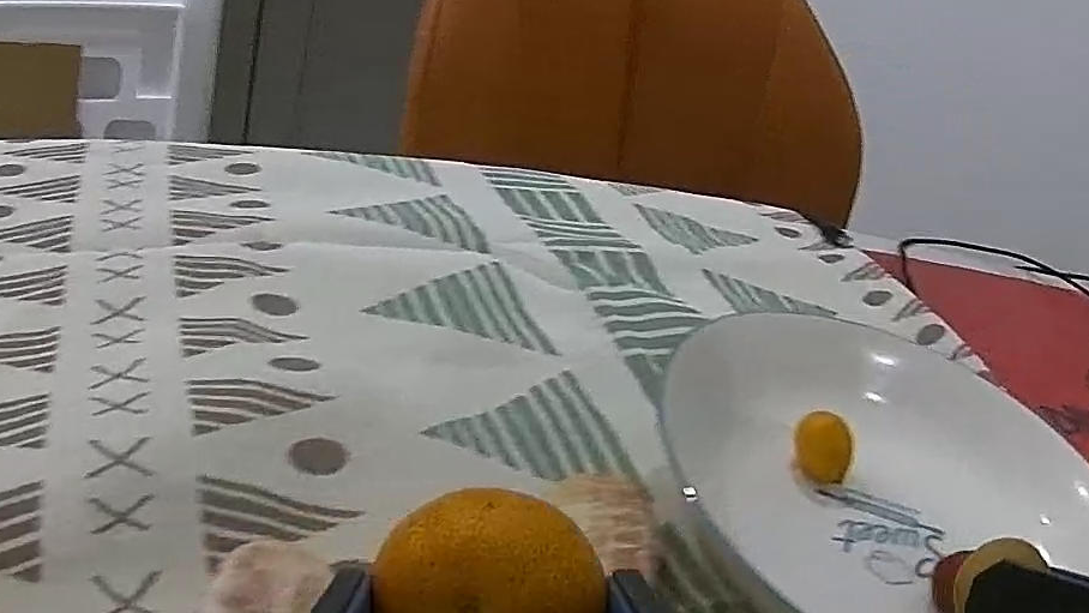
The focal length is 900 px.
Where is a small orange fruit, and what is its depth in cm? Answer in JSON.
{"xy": [486, 581], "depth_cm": 12.9}
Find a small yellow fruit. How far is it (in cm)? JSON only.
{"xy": [825, 445], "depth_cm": 31.7}
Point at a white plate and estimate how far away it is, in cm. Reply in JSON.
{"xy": [952, 467], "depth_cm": 34.0}
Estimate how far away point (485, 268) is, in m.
0.40
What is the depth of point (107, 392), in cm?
27.5
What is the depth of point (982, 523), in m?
0.32
